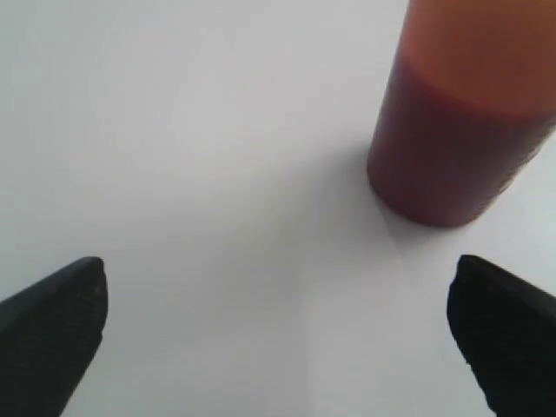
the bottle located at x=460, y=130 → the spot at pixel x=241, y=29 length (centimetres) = 20.8
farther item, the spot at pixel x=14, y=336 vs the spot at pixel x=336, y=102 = spot at pixel x=336, y=102
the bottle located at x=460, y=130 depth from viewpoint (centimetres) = 16.0
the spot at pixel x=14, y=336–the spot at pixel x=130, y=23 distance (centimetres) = 30.0
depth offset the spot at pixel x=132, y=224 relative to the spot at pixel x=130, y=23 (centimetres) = -9.1
